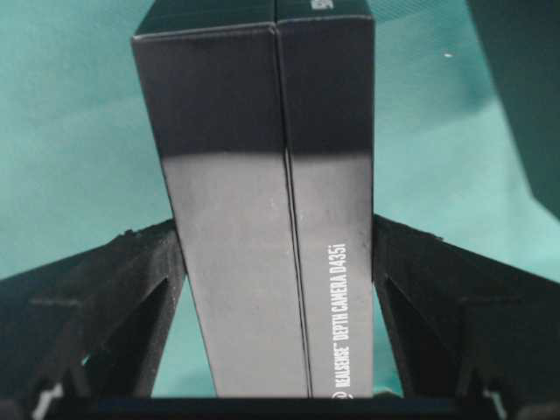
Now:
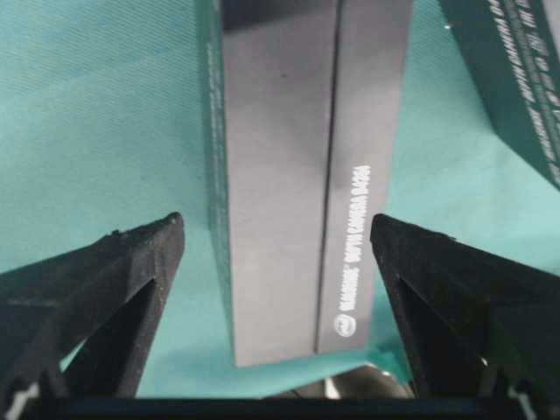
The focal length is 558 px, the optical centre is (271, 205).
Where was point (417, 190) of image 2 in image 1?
[426, 214]
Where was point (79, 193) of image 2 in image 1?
[92, 219]
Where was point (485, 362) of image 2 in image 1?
on the gripper
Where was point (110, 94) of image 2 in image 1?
[119, 125]
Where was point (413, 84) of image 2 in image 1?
[416, 110]
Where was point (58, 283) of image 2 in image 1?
on the gripper
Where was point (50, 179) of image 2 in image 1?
[65, 206]
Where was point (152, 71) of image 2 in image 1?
hidden
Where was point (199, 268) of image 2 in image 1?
hidden
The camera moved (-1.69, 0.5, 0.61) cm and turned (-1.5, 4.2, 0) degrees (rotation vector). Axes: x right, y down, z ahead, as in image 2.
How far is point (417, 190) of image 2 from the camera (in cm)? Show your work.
Match in image 1: (426, 214)
Lens distortion: small
With the camera's turn undone = (426, 214) rotated by (1.5, -4.2, 0) degrees = (383, 199)
Shift in x = 383 − 417 = -34 px
Pixels from centre = 383 − 271 = 112 px
Depth = (focal length × move right − pixels from centre × move ahead) ÷ shift = (558 × (-1.69) − 112 × 0.61) ÷ (-34) = (-943.02 − 68.32) ÷ (-34) = -1011.34 ÷ (-34) = 29.7 cm
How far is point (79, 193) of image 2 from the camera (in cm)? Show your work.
Match in image 1: (92, 219)
Lens distortion: small
With the camera's turn undone = (92, 219) rotated by (1.5, -4.2, 0) degrees = (46, 205)
Shift in x = 46 − 79 = -33 px
Pixels from centre = 46 − 271 = -225 px
Depth = (focal length × move right − pixels from centre × move ahead) ÷ shift = (558 × (-1.69) − (-225) × 0.61) ÷ (-33) = (-943.02 − (-137.25)) ÷ (-33) = -805.77 ÷ (-33) = 24.4 cm
